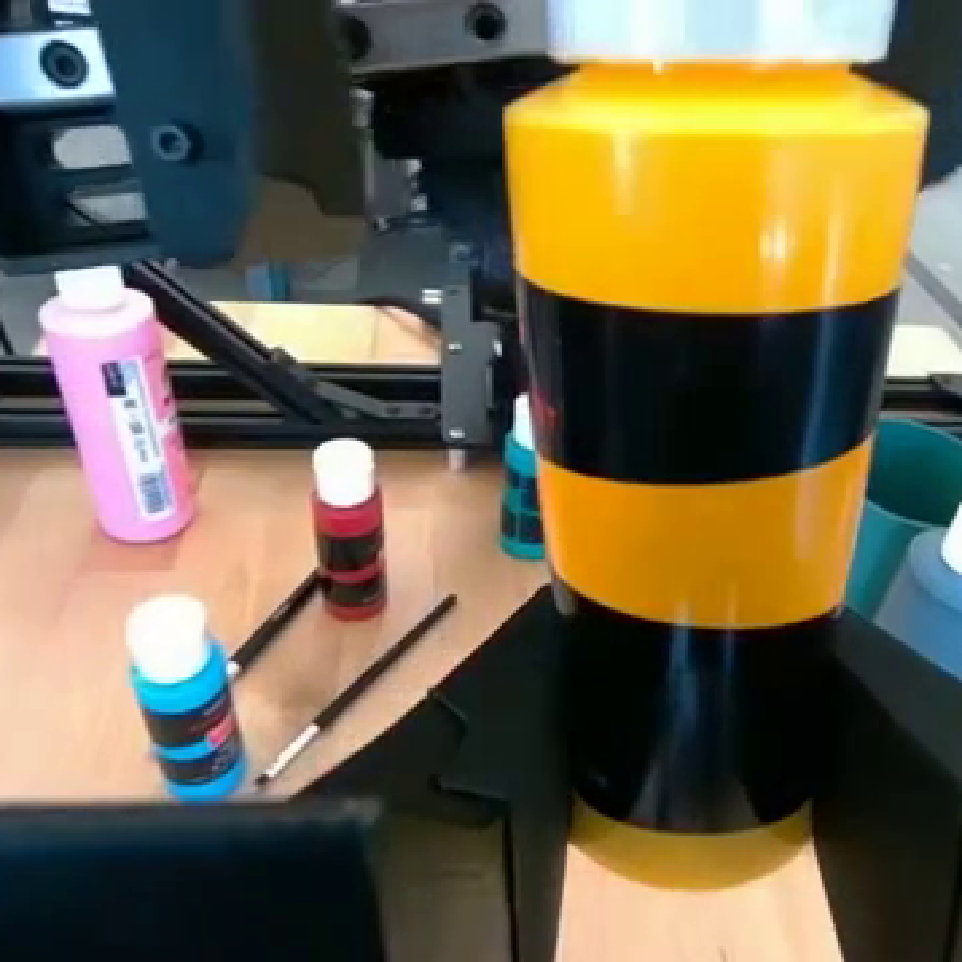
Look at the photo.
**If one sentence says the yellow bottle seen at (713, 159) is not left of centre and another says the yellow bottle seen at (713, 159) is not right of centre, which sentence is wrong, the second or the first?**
the second

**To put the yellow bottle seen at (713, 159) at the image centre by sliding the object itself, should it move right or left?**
left

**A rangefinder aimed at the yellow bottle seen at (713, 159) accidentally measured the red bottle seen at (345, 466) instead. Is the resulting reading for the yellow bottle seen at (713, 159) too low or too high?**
too high

